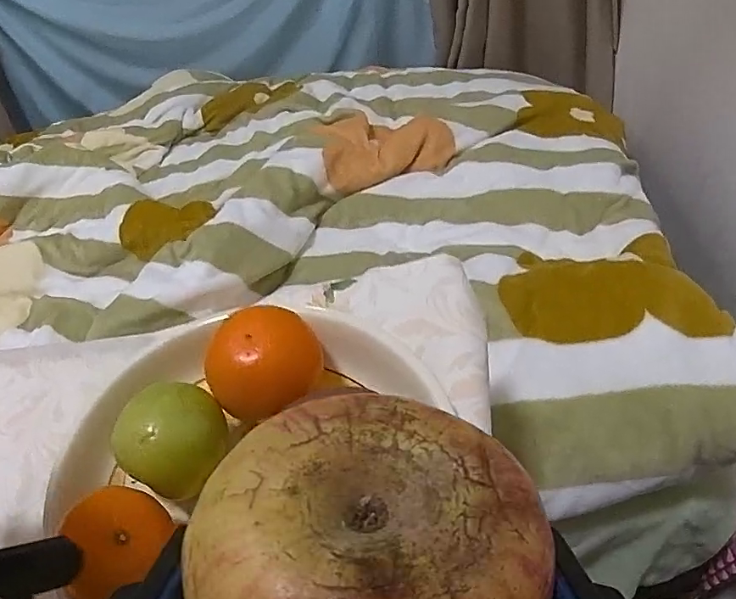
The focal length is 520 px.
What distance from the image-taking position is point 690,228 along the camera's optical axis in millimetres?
821

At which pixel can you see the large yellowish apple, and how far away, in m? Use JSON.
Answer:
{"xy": [367, 576], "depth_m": 0.067}

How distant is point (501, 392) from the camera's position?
415 millimetres

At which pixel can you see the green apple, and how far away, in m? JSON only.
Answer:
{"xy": [170, 436], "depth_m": 0.206}

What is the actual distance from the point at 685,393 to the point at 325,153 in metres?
0.593

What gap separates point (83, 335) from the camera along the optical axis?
60.2cm

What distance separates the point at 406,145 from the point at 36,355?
2.063 feet

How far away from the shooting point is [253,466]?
86 millimetres

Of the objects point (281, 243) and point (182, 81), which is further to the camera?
point (182, 81)

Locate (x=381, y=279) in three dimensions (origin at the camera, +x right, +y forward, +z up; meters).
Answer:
(0.008, 0.331, 0.013)

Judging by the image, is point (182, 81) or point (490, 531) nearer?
point (490, 531)

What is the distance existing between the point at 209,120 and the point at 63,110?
2.587 ft

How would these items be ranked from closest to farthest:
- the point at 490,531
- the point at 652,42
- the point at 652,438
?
1. the point at 490,531
2. the point at 652,438
3. the point at 652,42

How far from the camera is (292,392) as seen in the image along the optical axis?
236mm

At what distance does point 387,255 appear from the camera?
653 mm

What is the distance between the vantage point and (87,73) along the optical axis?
134.2cm

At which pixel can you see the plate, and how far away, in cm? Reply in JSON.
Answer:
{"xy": [387, 355], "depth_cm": 25.1}

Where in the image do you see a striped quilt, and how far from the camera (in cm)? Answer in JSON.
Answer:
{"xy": [277, 204], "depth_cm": 69.3}

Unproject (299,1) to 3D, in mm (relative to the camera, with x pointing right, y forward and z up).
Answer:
(-179, 1259, 832)

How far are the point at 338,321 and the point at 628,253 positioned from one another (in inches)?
14.97

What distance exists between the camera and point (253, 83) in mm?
1146
